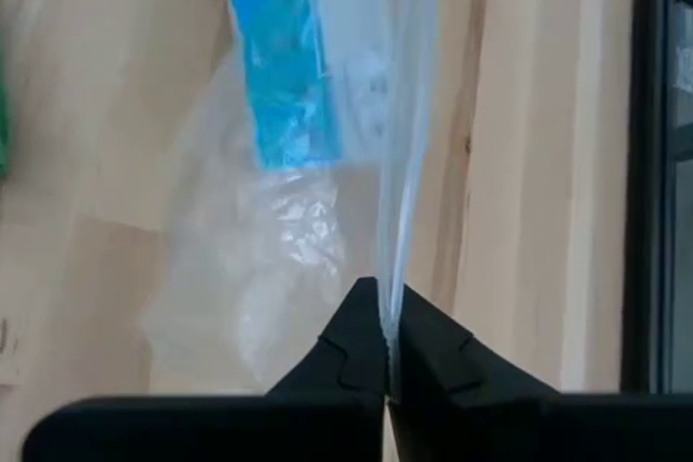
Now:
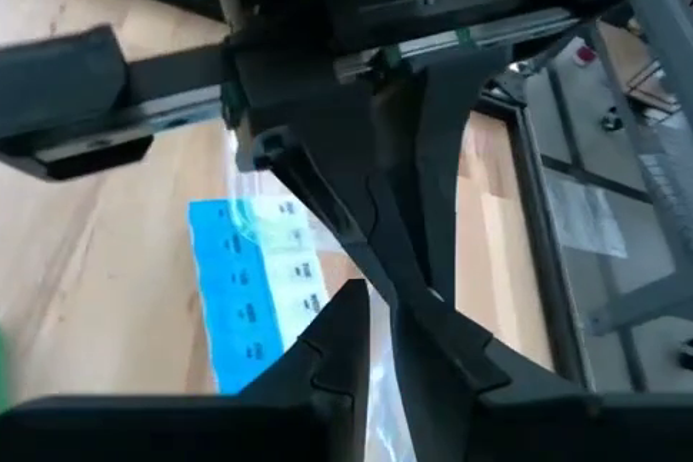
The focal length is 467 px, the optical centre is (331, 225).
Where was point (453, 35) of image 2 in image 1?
out of view
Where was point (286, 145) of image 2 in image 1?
moved
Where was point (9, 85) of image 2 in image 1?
out of view
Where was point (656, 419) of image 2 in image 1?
on the gripper
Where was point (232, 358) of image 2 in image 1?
[265, 46]
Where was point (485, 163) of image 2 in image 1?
out of view
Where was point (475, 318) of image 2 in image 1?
[552, 67]
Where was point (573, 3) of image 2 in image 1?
moved
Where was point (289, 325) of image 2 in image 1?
[336, 20]
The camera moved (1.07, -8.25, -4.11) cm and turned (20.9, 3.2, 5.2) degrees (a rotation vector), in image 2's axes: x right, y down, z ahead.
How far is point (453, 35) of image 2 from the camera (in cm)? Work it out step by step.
Same point in image 1: out of view, so can't triangulate
Estimated depth ≈ 12.8 cm
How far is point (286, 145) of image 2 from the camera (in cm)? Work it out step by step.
Same point in image 1: it moved, so can't triangulate
Estimated depth ≈ 13.5 cm
